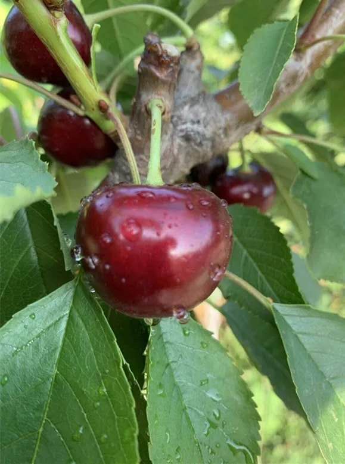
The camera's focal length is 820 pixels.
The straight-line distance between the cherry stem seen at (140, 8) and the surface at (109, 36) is 3 cm.
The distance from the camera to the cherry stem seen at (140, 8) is 18 cm.
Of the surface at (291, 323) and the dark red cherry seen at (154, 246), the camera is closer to the dark red cherry seen at (154, 246).
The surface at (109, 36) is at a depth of 21 cm.
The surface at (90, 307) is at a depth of 15 cm.
